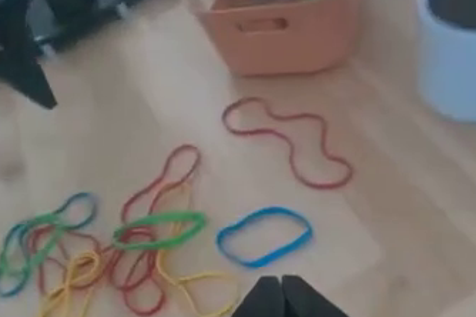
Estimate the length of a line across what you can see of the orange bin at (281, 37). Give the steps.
Actual size ~ 13.2 cm
Edges: (203, 24), (358, 24)
Size in pixels = 358 - 203 = 155 px
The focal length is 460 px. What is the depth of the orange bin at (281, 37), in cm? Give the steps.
Depth = focal length * actual size / size in pixels = 460 * 13.2 / 155 = 39.2 cm
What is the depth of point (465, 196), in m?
0.309
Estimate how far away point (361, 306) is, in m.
0.289
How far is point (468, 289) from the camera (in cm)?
27.5
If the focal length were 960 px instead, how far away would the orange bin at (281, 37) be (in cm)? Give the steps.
Depth = focal length * actual size / size in pixels = 960 * 13.2 / 155 = 81.8 cm
